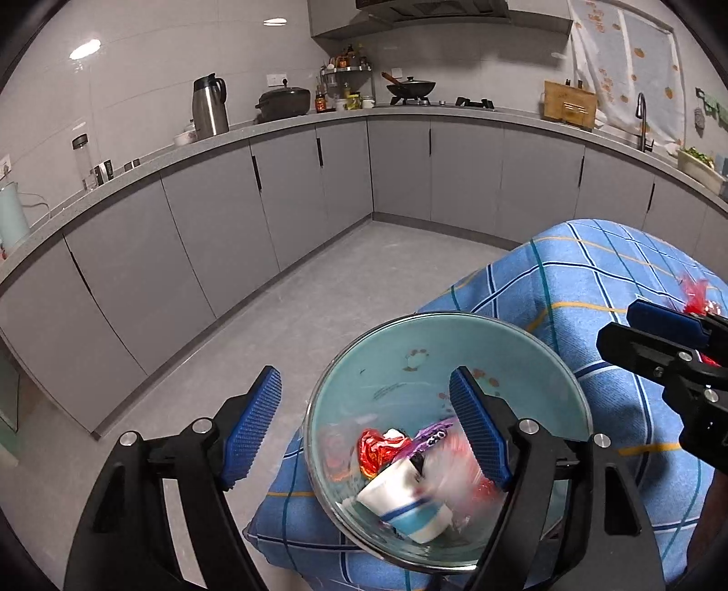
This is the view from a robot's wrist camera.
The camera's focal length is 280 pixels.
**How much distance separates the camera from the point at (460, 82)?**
1427 millimeters

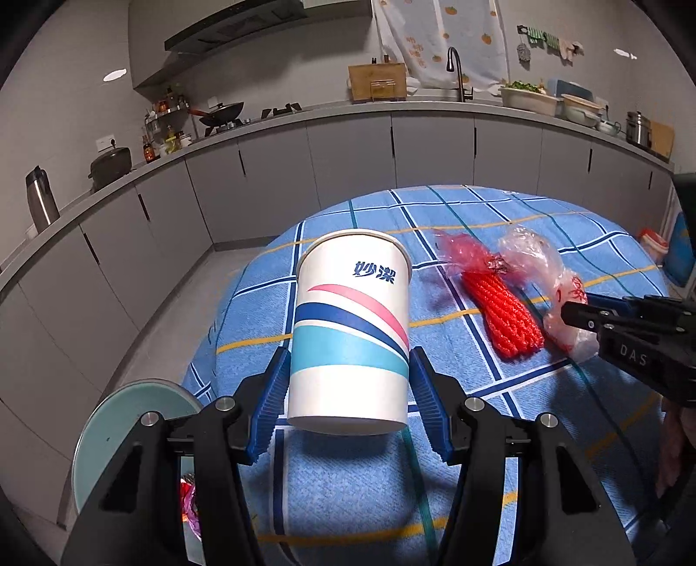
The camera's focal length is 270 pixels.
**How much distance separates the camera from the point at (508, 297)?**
201 millimeters

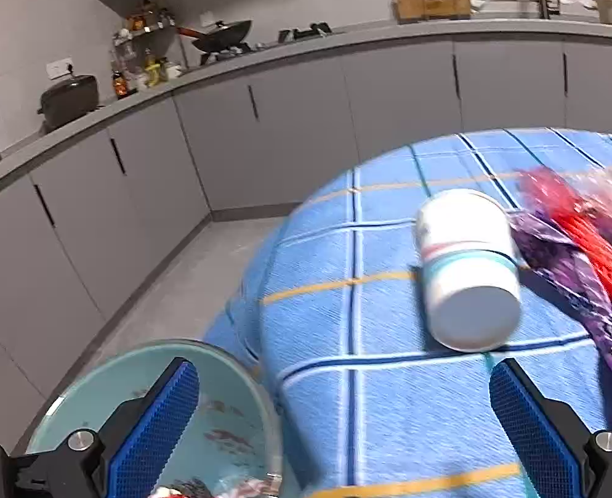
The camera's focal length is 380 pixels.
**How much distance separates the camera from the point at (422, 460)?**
147 millimeters

